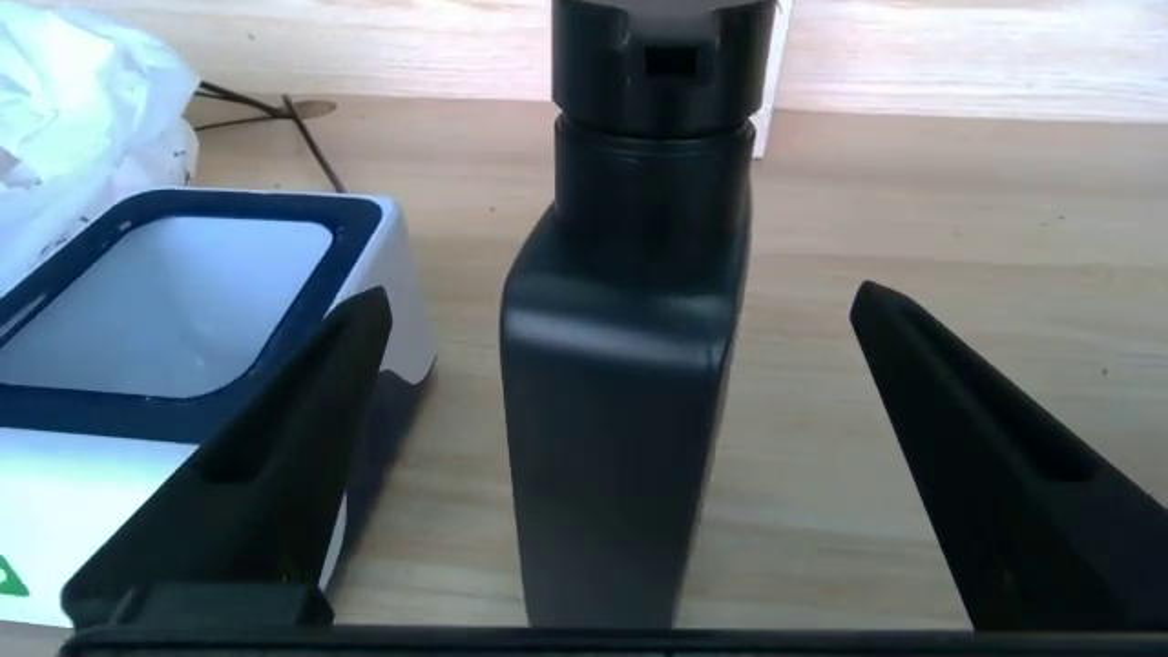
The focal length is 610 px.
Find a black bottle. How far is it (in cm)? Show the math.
Pixel: (630, 347)
Edge pixels: (503, 295), (738, 323)
Apparent span = √((738 − 503)² + (323 − 295)²) = 237 px
Physical span ≈ 3.6 cm
Distance = focal length × physical span ÷ apparent span = 610 × 3.6 ÷ 237 = 9.3 cm
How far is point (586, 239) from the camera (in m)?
0.096
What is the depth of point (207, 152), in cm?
40.5
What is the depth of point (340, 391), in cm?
10.0
